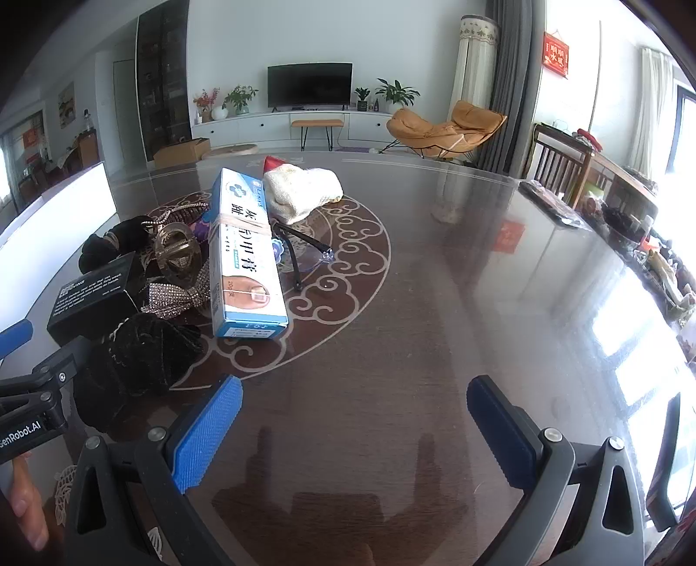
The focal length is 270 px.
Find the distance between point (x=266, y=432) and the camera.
It's roughly 12.3 cm from the lens.
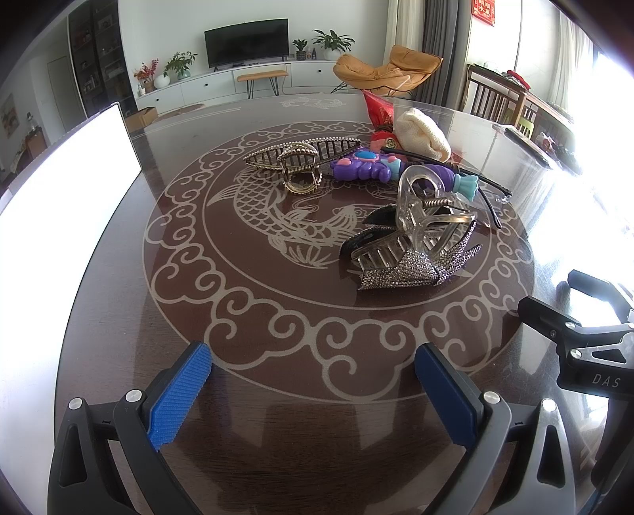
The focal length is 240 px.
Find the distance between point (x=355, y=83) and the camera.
It's roughly 140.0 cm from the lens.
